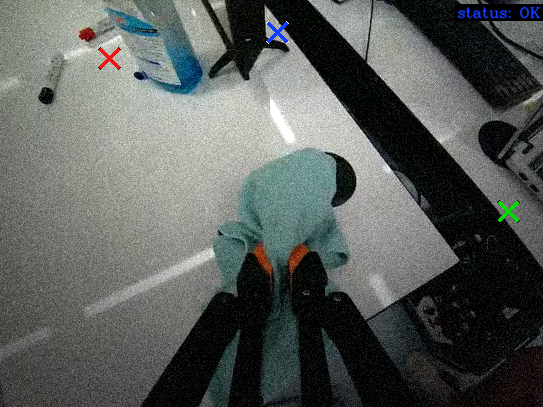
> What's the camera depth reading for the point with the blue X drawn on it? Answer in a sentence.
The point with the blue X drawn on it sits about 39.0 centimetres away.
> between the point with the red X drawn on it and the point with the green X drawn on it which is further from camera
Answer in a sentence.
The point with the red X drawn on it, it's more distant.
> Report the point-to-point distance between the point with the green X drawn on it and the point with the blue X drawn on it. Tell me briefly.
~49.3 centimetres
